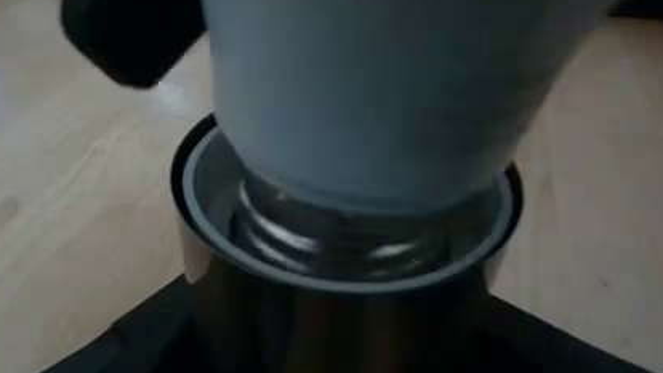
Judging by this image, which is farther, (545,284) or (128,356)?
(545,284)

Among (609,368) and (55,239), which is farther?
(55,239)

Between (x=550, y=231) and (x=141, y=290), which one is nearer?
(x=141, y=290)

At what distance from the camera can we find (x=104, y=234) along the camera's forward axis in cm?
16.5

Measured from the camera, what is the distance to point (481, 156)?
5.6cm

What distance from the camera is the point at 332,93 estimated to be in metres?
0.05

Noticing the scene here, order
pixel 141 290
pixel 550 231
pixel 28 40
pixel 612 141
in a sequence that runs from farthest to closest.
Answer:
pixel 28 40 > pixel 612 141 > pixel 550 231 > pixel 141 290

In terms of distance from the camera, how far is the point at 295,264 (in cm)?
6.0

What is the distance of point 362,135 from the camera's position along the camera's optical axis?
51 mm

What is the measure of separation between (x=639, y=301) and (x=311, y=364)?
0.13 meters

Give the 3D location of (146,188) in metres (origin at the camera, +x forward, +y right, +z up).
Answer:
(0.185, -0.069, -0.001)

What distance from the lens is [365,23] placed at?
4.3 centimetres

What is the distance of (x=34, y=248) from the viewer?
0.519 feet

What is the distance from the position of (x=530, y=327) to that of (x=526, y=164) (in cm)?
14.1

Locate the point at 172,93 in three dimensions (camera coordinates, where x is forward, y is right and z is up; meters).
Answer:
(0.245, -0.078, 0.045)

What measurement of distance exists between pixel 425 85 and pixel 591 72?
0.26m

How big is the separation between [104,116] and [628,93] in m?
0.24

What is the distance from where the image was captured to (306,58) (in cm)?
4.7

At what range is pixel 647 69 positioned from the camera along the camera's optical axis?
0.919 feet

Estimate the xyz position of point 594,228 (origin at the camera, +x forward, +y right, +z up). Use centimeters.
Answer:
(18.2, 8.6, -1.4)

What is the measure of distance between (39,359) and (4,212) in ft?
0.23

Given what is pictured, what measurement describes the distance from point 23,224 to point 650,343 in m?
0.19

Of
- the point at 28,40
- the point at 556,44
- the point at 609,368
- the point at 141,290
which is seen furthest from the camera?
the point at 28,40
